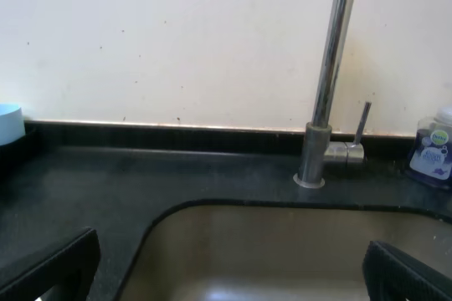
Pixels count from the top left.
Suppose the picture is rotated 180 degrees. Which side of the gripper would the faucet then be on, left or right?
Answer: Left.
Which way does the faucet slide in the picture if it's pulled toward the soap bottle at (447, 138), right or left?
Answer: Right.
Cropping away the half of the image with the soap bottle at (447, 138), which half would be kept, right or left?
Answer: Left.
